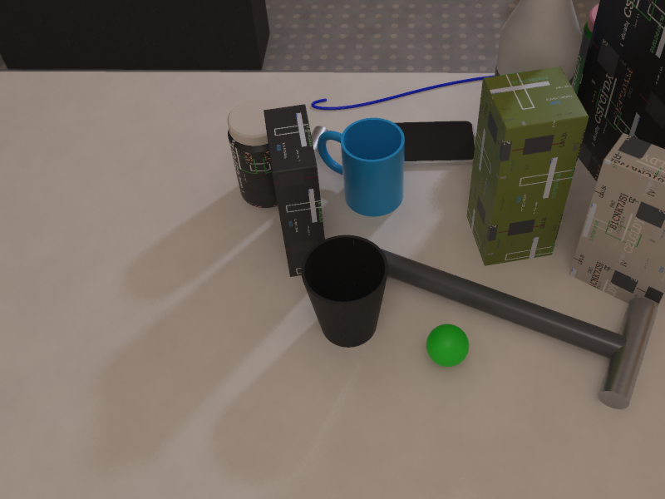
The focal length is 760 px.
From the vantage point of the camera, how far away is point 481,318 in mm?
746

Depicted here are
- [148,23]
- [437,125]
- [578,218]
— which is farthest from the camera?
[148,23]

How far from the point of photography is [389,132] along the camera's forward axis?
2.683ft

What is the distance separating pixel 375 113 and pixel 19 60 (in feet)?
5.340

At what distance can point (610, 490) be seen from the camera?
63.3 cm

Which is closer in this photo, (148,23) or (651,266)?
(651,266)

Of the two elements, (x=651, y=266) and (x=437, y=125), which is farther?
(x=437, y=125)

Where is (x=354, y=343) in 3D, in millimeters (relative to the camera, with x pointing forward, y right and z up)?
(727, 21, -90)

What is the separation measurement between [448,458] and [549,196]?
261mm

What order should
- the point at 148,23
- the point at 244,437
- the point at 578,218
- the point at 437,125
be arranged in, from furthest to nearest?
the point at 148,23 → the point at 437,125 → the point at 578,218 → the point at 244,437

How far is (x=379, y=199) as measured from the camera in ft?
2.678

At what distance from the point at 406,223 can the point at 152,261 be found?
27.9cm

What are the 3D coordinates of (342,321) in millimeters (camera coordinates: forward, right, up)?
(686, 9, -65)

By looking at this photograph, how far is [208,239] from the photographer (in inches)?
32.73

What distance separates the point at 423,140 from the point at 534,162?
9.42 inches

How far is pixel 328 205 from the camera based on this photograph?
33.55 inches

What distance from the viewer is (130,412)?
705mm

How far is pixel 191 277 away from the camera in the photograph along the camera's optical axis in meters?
0.800

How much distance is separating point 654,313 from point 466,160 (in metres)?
0.272

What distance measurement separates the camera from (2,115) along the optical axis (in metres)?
0.986

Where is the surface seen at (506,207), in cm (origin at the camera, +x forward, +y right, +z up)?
(71.8, 16.5, 4.0)

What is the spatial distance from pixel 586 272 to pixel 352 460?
0.982 ft

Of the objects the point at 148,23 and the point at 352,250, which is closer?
the point at 352,250
